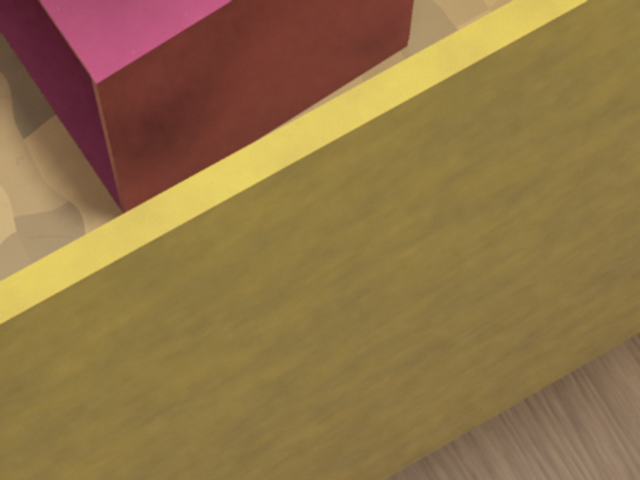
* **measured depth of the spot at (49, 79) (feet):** 5.8
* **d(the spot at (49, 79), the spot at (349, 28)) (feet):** 0.8
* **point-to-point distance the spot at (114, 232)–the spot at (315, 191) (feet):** 0.4
